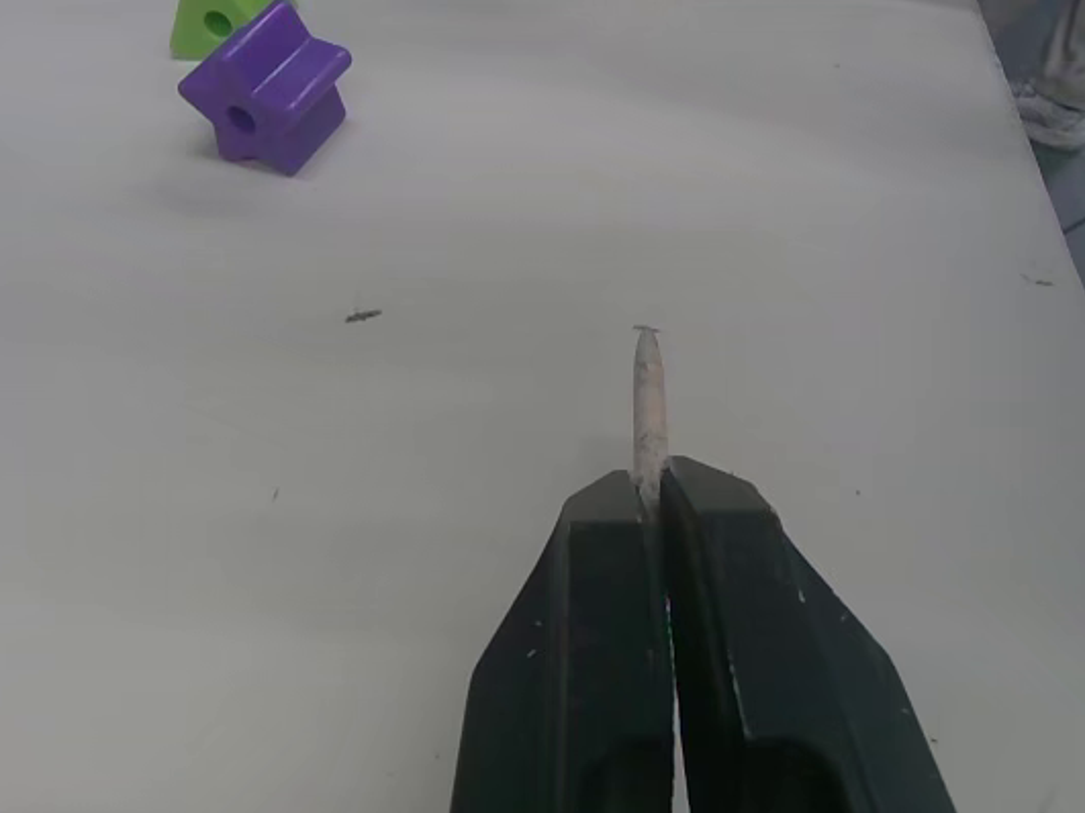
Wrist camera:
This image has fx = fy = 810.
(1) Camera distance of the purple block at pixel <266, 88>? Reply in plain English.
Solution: The purple block at pixel <266, 88> is at a depth of 190 mm.
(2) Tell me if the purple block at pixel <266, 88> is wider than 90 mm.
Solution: no
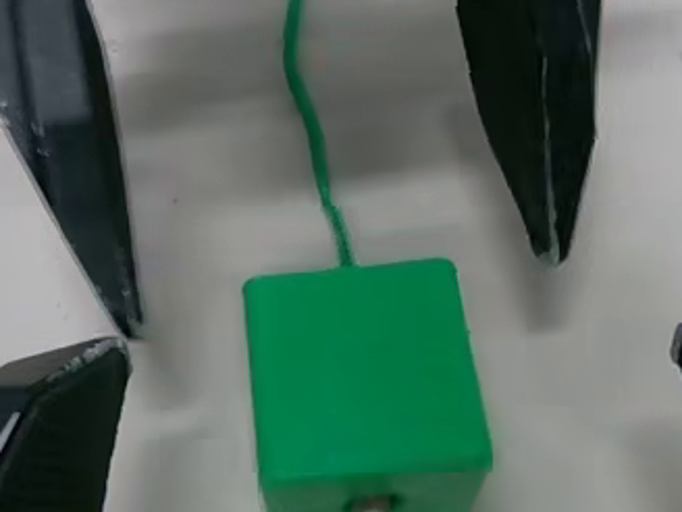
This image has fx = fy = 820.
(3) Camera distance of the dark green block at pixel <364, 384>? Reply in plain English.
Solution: The dark green block at pixel <364, 384> is at a depth of 103 mm.
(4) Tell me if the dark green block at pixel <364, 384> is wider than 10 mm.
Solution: yes
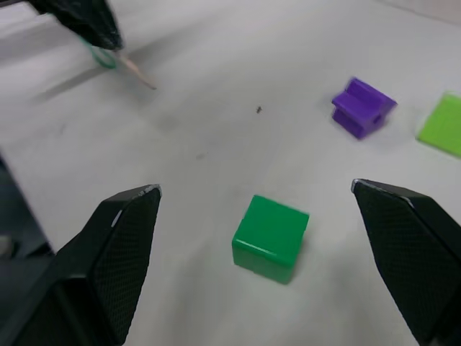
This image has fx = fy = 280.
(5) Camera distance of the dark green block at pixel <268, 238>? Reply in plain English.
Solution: The dark green block at pixel <268, 238> is at a depth of 128 mm.
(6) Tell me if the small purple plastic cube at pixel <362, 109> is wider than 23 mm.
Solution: yes
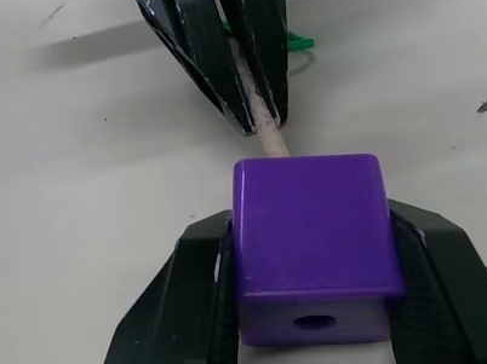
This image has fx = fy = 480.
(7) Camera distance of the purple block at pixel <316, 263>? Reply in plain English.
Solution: The purple block at pixel <316, 263> is at a depth of 80 mm.
